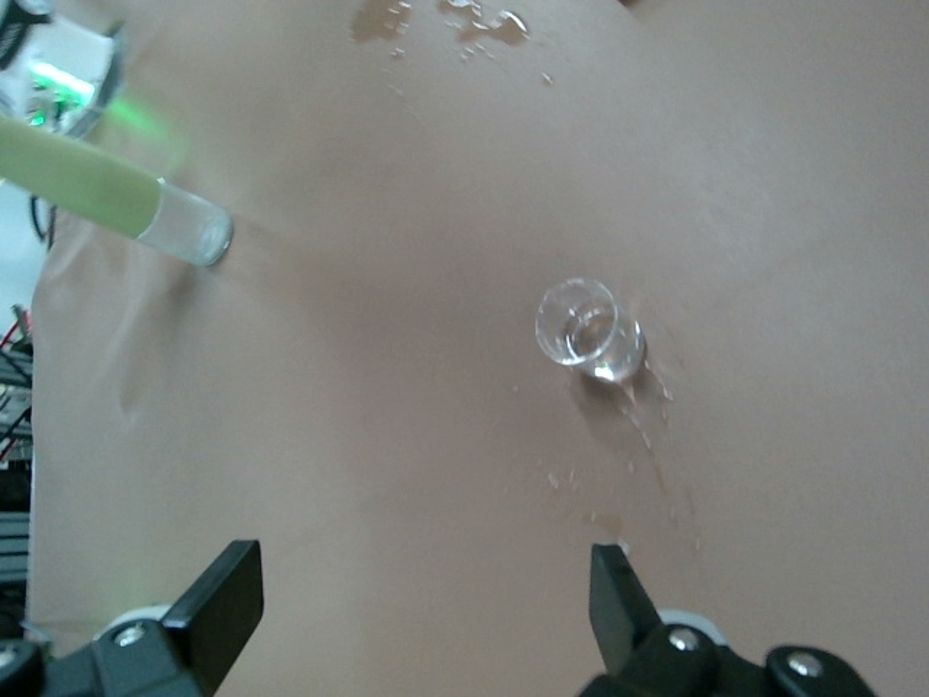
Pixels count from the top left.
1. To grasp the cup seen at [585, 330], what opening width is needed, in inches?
3.0
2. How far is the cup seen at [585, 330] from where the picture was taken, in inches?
14.3
